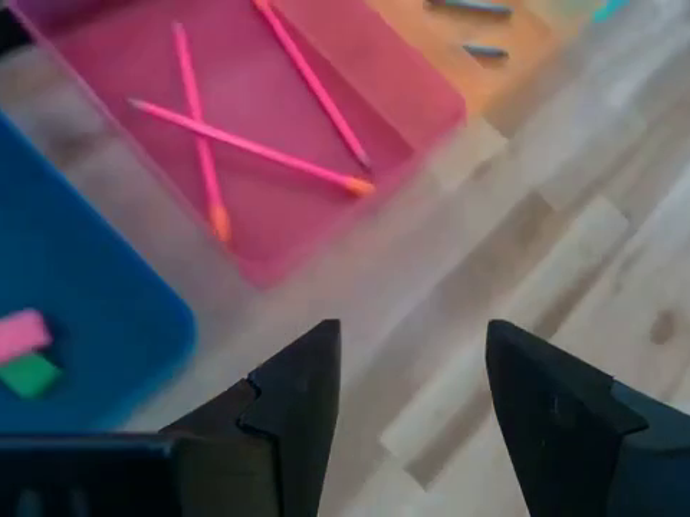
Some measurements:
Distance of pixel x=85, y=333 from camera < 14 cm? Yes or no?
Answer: No
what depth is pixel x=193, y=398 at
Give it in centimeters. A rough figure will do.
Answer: 28 cm
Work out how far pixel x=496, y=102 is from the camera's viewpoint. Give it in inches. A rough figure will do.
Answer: 16 in
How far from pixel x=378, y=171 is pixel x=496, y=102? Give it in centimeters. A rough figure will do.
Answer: 13 cm
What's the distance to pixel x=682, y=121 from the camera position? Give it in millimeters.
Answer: 427 mm
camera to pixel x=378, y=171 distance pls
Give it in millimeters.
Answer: 353 mm
